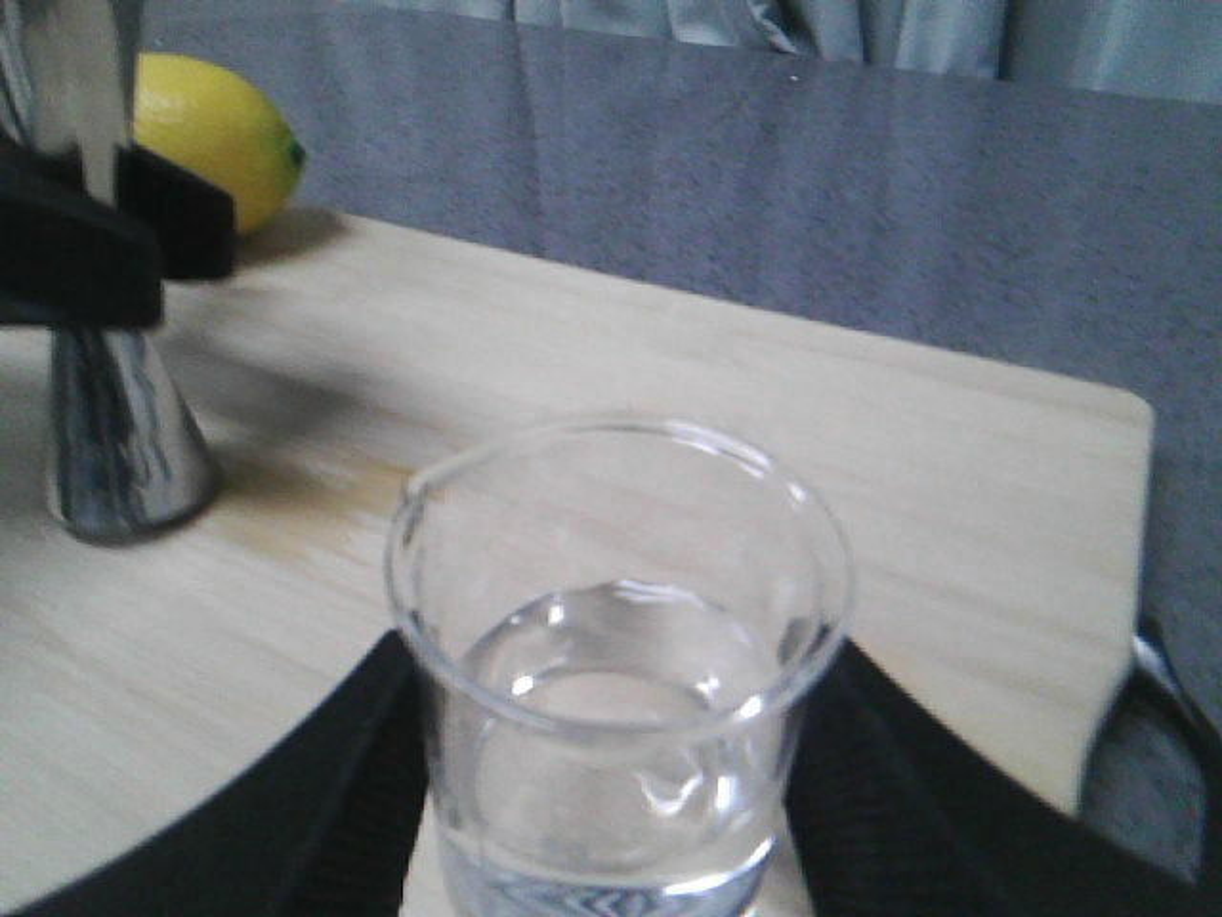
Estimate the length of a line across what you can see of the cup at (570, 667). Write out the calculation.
Real span ≈ 4.3 cm
Endpoints: (419, 667), (825, 667)
Span in the image = 825 − 419 = 406 px
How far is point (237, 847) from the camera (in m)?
0.070
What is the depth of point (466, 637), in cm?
12.5
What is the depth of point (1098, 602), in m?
0.202
